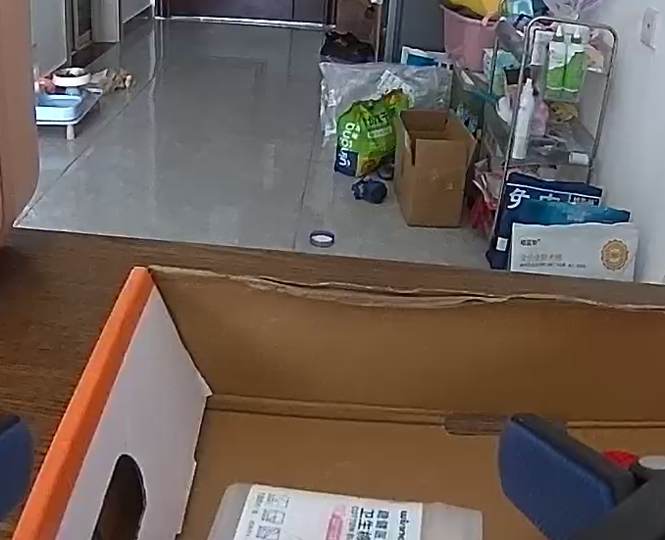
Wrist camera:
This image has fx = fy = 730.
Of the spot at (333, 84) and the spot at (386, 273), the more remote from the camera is the spot at (333, 84).
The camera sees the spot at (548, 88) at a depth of 1.72 m.
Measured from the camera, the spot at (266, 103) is 3.09 m away.
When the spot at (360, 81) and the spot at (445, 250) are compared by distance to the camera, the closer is the spot at (445, 250).
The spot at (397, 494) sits 0.28 m from the camera.
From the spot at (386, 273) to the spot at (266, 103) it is 2.80 m.
